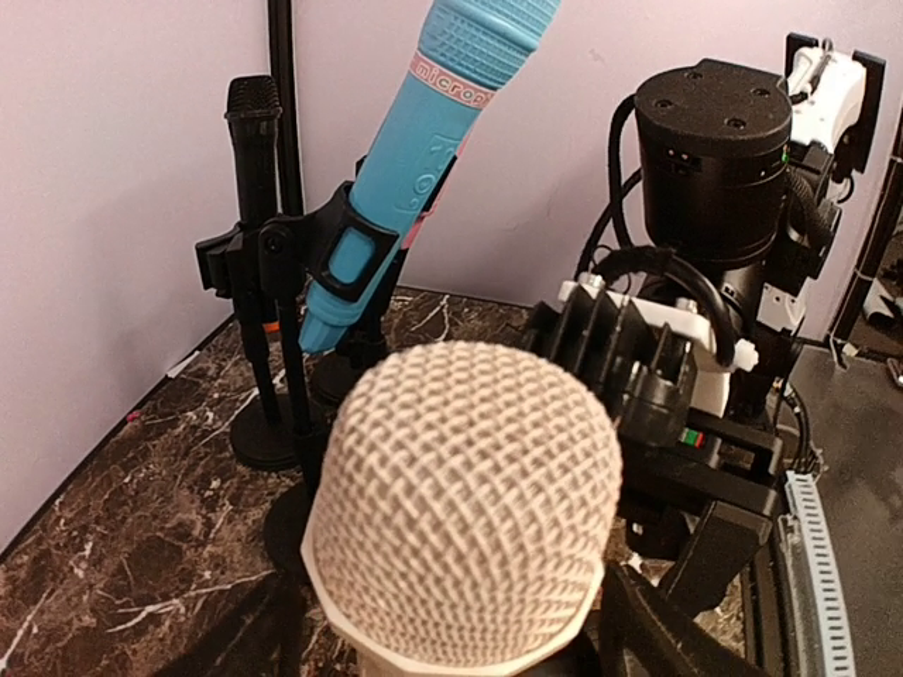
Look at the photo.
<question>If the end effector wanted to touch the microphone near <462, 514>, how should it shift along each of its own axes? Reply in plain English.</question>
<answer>0.001 m to the right, 0.041 m up and 0.016 m back, relative to the hand.</answer>
